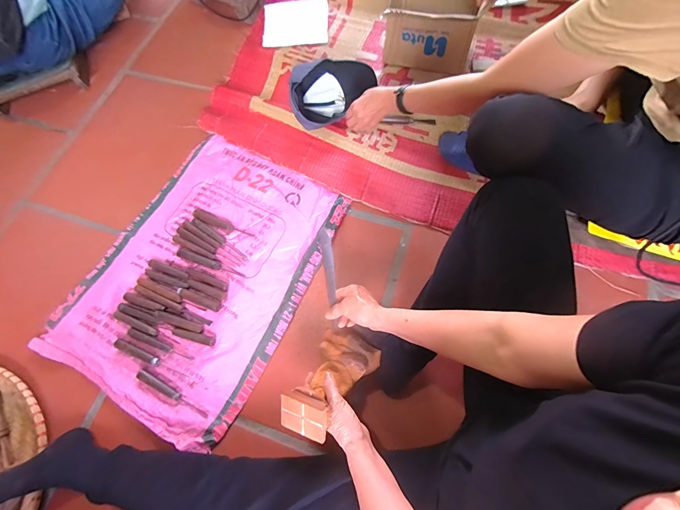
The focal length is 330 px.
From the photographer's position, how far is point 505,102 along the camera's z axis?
440mm

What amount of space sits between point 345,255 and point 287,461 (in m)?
0.42

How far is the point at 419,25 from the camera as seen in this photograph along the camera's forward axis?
32.23 inches

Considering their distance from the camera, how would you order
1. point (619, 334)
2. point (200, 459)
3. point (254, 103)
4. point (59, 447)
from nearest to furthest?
point (619, 334) → point (200, 459) → point (59, 447) → point (254, 103)

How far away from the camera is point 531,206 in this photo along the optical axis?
466mm

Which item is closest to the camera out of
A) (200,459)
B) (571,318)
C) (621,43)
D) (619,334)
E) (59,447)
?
(619,334)

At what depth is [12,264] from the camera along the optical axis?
32.96 inches

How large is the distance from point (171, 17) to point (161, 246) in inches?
31.27

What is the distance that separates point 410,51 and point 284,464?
1.01m

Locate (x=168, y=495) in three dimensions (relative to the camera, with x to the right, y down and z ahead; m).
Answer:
(-0.277, 0.388, 0.534)

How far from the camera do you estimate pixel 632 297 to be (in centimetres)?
66.8

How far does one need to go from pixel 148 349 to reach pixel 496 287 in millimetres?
702

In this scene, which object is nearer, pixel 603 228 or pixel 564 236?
pixel 564 236

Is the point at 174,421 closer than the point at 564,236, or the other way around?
the point at 564,236

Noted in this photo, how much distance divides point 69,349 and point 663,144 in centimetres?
115.9

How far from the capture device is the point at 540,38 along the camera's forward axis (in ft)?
1.49

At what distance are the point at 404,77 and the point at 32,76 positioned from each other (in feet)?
3.49

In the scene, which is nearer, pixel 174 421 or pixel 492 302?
pixel 492 302

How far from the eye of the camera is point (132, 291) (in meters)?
0.76

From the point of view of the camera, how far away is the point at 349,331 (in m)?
0.65

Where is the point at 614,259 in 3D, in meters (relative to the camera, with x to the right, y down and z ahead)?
(0.579, 0.008, 0.694)

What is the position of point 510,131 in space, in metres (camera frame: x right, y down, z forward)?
(0.235, -0.171, 0.454)

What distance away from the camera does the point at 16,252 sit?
84.1cm
